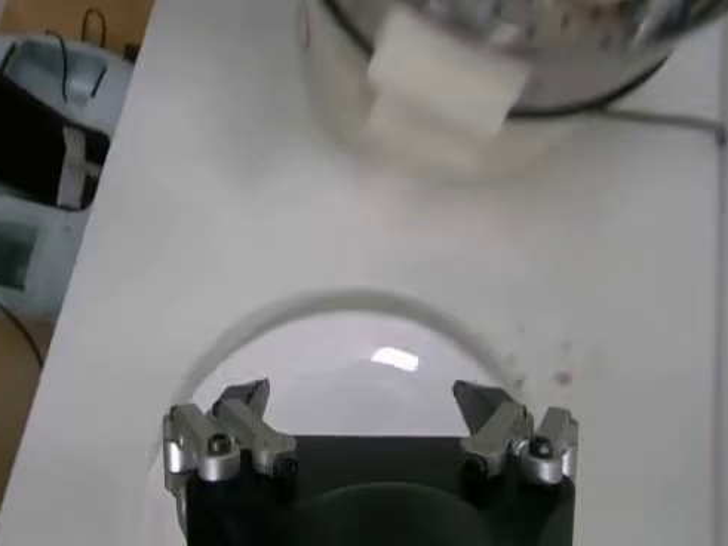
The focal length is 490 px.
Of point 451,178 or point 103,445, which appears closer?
point 103,445

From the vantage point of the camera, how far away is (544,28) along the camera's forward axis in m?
0.261

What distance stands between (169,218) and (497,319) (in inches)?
11.92

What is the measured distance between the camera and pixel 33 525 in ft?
1.163

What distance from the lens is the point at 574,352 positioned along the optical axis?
0.450 m

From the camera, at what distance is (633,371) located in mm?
454

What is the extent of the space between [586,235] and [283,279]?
0.289 meters

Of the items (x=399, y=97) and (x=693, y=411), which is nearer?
(x=399, y=97)

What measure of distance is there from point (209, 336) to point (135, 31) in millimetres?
1225

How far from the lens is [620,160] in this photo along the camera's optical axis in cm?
50.0

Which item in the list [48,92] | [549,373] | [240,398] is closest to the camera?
[240,398]

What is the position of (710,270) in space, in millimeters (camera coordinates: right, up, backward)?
(335, 2, -488)

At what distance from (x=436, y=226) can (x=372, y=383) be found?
0.505ft

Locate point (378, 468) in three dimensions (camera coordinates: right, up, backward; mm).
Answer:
(4, -59, -148)

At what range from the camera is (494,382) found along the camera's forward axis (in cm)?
42.7

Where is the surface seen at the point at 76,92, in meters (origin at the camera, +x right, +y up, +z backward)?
(-0.613, 0.383, -1.015)

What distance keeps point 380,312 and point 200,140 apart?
0.224 m

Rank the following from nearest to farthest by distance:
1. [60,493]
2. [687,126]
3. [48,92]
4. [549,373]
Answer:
[60,493] < [549,373] < [687,126] < [48,92]

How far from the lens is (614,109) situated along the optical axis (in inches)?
20.13

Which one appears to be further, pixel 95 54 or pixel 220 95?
pixel 95 54

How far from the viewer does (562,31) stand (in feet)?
0.859

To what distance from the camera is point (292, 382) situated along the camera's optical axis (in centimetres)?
40.2

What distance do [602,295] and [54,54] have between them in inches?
44.64
